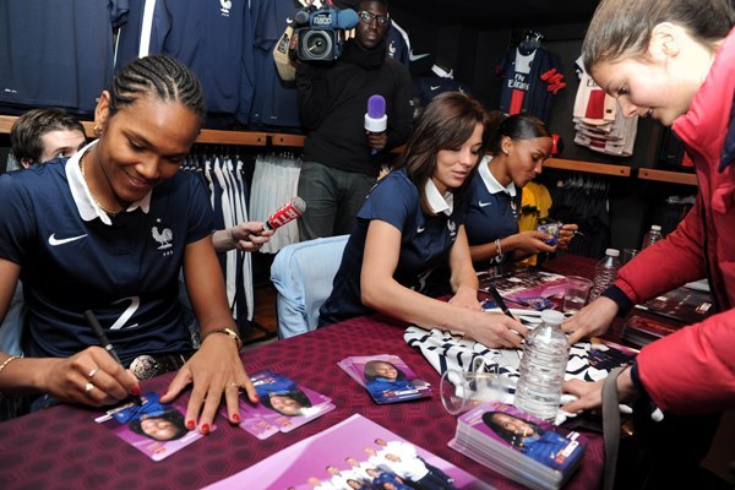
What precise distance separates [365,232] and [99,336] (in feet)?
2.96

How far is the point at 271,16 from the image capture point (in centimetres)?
330

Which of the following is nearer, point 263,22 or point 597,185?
point 263,22

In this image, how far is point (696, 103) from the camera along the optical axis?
2.86 feet

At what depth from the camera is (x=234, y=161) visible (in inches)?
137

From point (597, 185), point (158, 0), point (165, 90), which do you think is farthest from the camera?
point (597, 185)

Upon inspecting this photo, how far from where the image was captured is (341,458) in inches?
31.0

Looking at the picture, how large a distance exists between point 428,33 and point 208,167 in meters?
3.12

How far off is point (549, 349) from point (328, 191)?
2.36 metres

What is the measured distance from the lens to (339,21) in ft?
9.88

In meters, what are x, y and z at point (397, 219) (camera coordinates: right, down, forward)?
(0.09, -0.08, 1.56)

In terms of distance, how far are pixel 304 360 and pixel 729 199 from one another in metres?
0.89

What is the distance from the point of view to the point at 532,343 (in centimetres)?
107

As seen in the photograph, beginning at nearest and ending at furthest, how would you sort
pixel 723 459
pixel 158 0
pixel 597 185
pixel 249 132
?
1. pixel 723 459
2. pixel 158 0
3. pixel 249 132
4. pixel 597 185

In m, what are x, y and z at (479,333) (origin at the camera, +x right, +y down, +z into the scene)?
(0.28, 0.22, 1.28)

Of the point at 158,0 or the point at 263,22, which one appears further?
the point at 263,22

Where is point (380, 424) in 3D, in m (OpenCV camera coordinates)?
(0.02, 0.32, 0.91)

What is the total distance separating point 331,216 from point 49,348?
214 cm

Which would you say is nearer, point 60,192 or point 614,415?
point 614,415

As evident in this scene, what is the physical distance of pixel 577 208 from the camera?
481 cm

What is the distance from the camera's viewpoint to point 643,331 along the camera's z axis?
1458 mm

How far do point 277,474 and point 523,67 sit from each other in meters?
4.95

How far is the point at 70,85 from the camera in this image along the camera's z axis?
2506 millimetres
